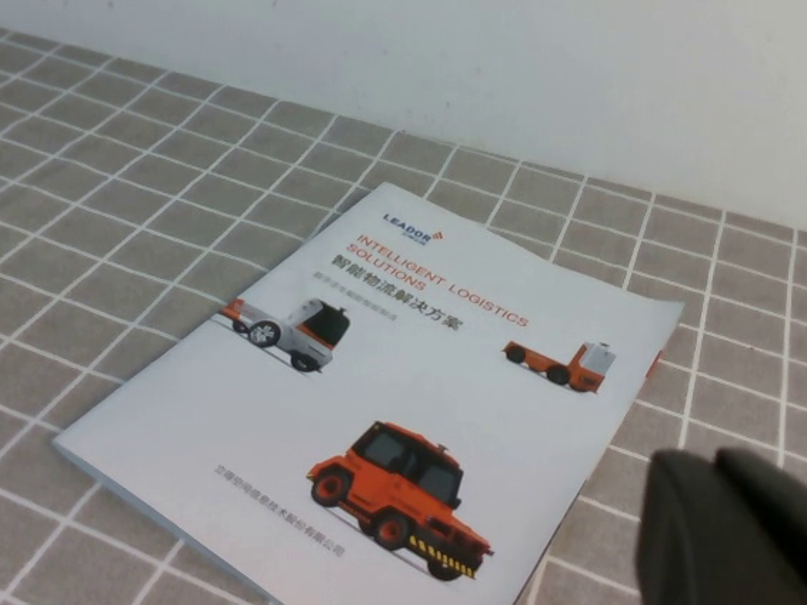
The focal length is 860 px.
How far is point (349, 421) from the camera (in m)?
0.444
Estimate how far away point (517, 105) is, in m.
0.647
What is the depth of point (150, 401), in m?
0.441
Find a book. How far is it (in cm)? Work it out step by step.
Location: (383, 426)
Endpoints: (227, 303), (567, 507)
Apparent span = sqrt((567 - 227)^2 + (507 - 303)^2) = 397 px
True span ≈ 21.9 cm
Distance from the camera = focal length * true span / apparent span = 860 * 21.9 / 397 = 47.4 cm
